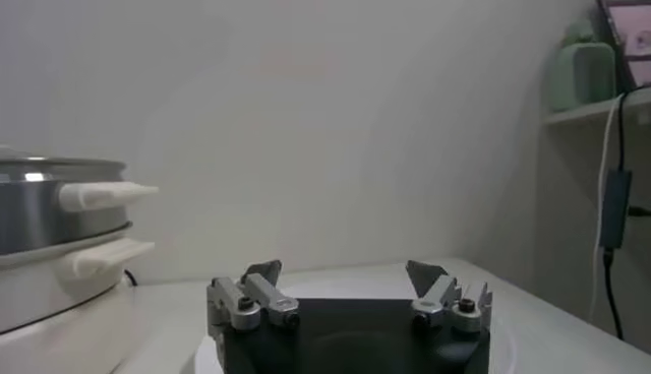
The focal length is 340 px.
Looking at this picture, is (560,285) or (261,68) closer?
(261,68)

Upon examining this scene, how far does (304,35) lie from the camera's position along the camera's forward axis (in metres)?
0.671

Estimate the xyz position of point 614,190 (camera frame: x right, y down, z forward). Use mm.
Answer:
(492, -4, 568)

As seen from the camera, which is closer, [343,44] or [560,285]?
[343,44]

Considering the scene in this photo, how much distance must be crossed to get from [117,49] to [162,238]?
0.374m

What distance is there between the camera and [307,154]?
694mm

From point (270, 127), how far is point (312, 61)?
15.9 centimetres

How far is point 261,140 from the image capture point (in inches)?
26.75

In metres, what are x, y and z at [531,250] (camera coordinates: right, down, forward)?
(0.481, 0.136, 0.787)

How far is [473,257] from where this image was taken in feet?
2.516

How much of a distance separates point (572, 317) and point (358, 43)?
0.593 metres

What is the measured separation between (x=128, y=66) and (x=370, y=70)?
0.476m

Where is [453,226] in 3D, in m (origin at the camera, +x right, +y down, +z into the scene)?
(0.281, 0.074, 0.754)

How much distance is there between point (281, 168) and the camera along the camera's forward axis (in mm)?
689

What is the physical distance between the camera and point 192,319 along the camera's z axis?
1.605 feet

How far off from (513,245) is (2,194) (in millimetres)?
870

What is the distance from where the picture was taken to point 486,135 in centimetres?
74.7

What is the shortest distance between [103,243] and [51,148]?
0.460 meters

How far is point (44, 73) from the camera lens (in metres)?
0.630

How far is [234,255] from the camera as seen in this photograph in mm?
693

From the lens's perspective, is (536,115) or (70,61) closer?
(70,61)
